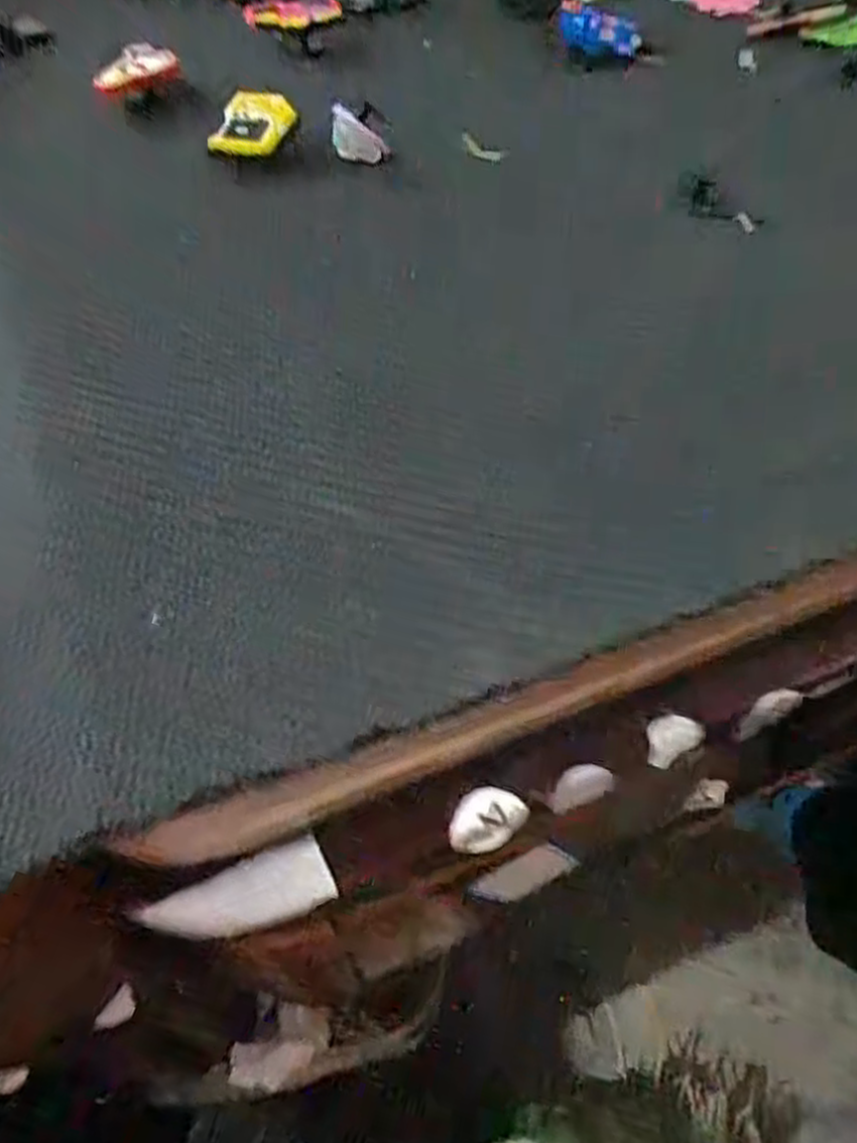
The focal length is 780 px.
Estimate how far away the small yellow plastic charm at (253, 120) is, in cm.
22.0
